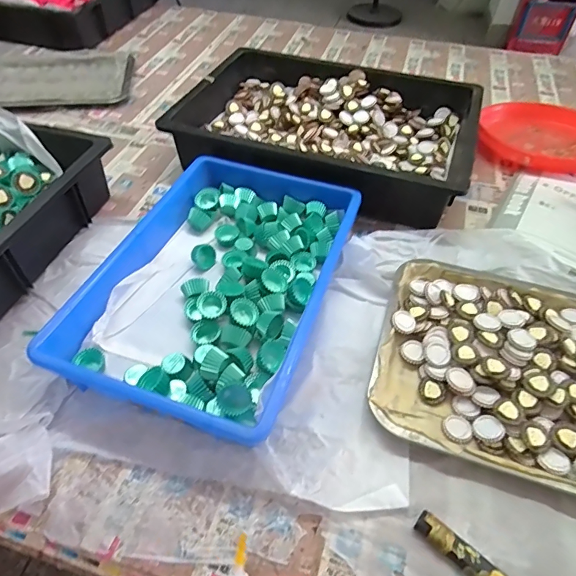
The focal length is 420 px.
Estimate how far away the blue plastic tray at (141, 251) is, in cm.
49.7
